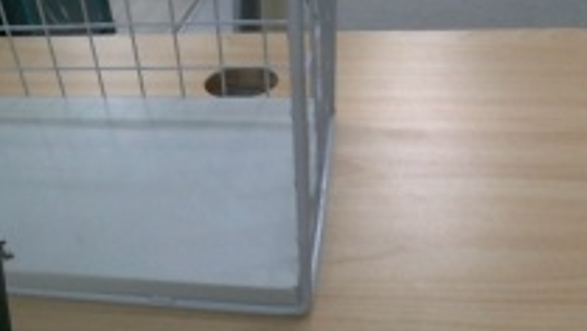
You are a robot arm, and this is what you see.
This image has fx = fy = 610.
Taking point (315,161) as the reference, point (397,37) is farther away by 17.7 centimeters.
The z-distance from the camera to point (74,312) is 24.5 centimeters.
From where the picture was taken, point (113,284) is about 24.3 centimeters away.
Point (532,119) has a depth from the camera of 36.0 centimeters.
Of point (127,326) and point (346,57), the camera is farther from point (346,57).
